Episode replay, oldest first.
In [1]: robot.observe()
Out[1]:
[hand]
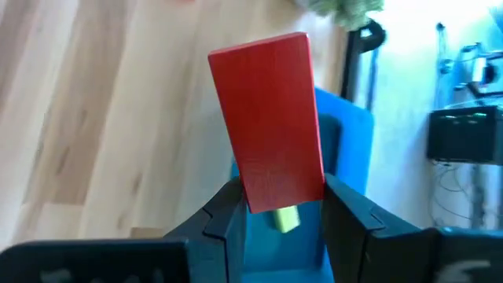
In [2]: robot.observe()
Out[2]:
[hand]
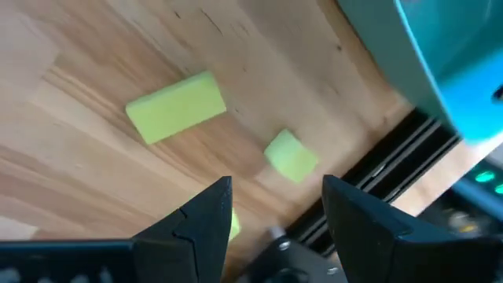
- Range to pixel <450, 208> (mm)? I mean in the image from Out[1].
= 2673
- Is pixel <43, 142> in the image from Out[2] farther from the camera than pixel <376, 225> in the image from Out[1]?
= Yes
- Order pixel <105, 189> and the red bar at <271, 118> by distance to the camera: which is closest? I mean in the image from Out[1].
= red bar at <271, 118>
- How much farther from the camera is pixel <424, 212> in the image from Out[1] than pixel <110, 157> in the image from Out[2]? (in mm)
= 2220
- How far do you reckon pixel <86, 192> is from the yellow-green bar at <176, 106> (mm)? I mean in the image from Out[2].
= 105
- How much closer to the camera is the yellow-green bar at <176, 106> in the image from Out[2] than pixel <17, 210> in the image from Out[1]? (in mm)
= 36
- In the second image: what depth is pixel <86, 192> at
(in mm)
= 198
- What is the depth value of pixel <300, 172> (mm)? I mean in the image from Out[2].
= 258
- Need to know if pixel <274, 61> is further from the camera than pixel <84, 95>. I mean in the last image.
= Yes
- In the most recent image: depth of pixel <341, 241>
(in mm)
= 88
